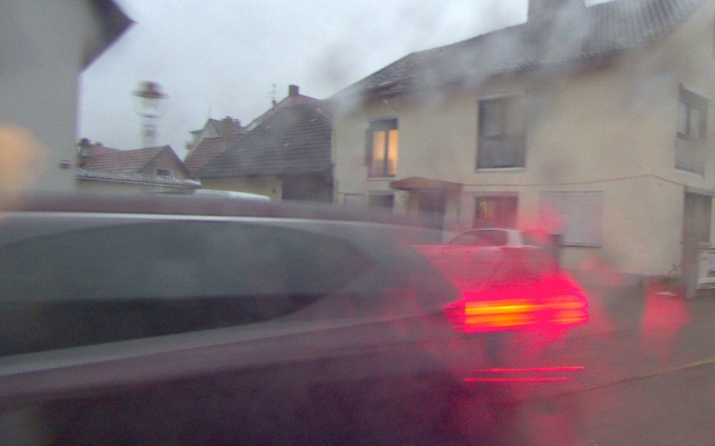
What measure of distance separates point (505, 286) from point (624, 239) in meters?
13.8

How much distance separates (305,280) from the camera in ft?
7.68

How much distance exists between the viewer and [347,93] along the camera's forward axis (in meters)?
25.1

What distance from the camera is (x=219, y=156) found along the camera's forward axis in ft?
107

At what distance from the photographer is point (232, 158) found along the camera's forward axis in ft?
102

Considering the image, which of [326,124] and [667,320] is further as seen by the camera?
[326,124]

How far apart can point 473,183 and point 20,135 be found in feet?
41.5

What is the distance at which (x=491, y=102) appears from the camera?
1855cm

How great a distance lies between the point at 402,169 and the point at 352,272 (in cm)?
1860

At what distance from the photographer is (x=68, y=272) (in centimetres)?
190

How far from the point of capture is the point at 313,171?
94.6 feet

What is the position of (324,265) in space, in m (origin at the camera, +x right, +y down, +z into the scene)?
(-0.12, 0.16, 2.39)

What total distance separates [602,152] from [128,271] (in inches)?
600

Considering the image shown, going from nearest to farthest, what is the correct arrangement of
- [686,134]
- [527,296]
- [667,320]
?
[527,296]
[667,320]
[686,134]

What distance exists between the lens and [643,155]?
1463 cm

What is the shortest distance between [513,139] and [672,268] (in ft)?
18.9

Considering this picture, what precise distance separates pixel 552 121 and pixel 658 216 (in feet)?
12.7

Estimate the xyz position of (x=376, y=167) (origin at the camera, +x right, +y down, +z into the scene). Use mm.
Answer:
(768, -2095, 24111)

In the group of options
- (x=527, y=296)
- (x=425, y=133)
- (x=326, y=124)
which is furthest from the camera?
(x=326, y=124)

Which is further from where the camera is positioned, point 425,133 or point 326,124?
point 326,124

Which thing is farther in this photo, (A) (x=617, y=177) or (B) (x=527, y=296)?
(A) (x=617, y=177)

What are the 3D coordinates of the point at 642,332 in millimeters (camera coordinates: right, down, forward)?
(3998, 1489, 8071)

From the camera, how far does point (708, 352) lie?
711cm
